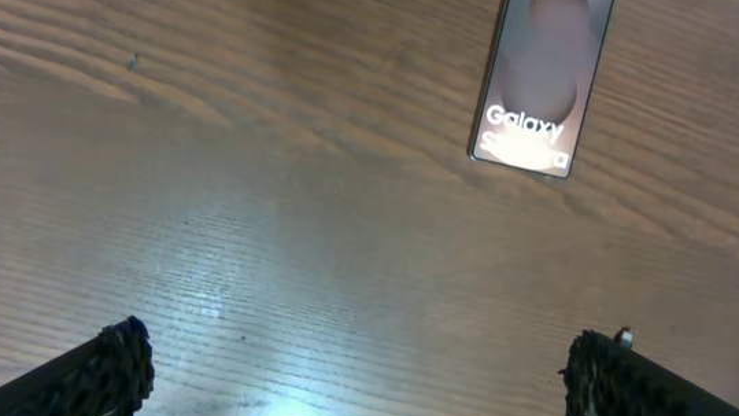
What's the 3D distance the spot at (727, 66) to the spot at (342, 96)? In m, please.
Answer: 0.301 m.
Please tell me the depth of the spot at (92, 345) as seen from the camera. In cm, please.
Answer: 8.3 cm.
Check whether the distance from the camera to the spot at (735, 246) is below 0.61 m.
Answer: Yes.
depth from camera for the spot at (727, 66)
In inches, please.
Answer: 13.6 in.
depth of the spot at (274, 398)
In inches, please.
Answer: 12.4 in.
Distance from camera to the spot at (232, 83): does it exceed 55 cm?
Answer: No.
